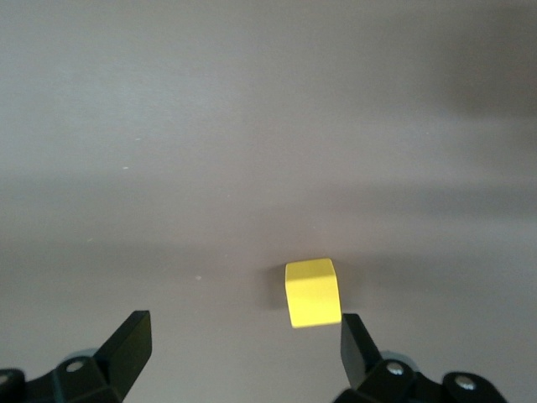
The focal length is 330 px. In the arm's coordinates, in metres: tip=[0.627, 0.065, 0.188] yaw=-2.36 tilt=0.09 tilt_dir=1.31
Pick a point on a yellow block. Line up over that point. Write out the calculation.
Yellow block: at (312, 291)
Spot straight below the gripper: (271, 231)
Error right in the image ≈ 0.040 m
Error up in the image ≈ -0.046 m
Image right, in the arm's axes = (cos(yaw), sin(yaw)) = (cos(-2.36), sin(-2.36)) = (-0.710, -0.704)
Image up, in the arm's axes = (-sin(yaw), cos(yaw)) = (0.704, -0.710)
Move = error right * image right + error up * image up = 0.040 * (-0.710, -0.704) + (-0.046) * (0.704, -0.710) = (-0.061, 0.004) m
Target = tip + move = (0.627, 0.065) + (-0.061, 0.004) = (0.566, 0.069) m
Distance to move = sqrt((-0.061)^2 + 0.004^2) = 0.061 m
Lined up before the move (within 0.02 m)? 0.061 >= 0.02, so no
